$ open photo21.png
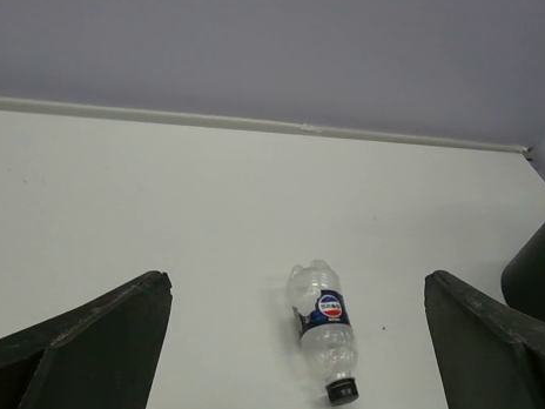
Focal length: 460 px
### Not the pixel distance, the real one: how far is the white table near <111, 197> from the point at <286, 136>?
roughly 30.8 centimeters

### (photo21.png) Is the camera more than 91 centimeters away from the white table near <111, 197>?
no

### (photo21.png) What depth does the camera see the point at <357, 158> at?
roughly 78.3 centimeters

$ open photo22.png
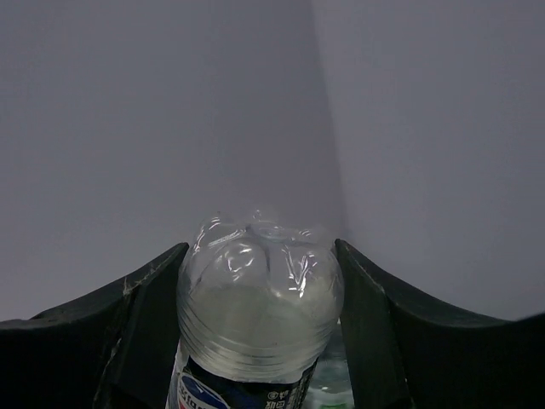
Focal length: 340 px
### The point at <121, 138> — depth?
roughly 51.4 centimeters

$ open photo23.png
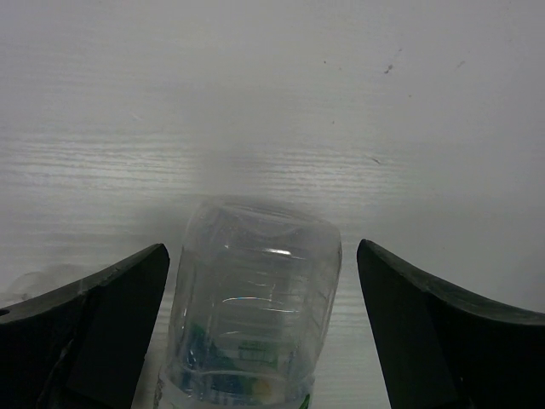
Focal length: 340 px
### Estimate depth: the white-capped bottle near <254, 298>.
roughly 17.3 centimeters

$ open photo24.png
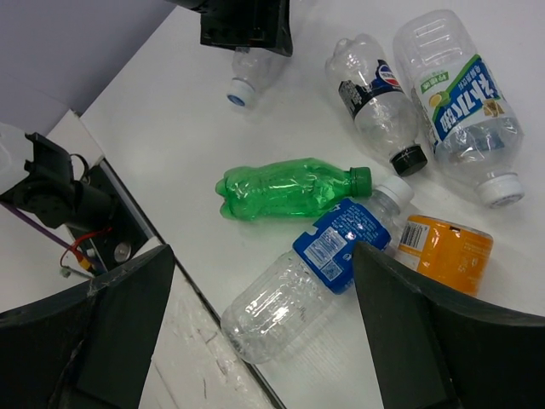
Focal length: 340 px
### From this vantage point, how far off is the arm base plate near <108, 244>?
roughly 47.9 centimeters

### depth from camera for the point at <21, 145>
roughly 36.5 centimeters

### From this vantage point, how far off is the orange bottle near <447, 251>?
roughly 23.6 centimeters

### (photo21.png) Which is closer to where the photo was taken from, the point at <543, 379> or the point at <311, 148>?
the point at <543, 379>

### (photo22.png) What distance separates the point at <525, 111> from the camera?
roughly 36.4 centimeters

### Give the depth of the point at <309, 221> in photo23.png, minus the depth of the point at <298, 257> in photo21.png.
-40.4 centimeters

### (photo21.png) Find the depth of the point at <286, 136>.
roughly 77.6 centimeters

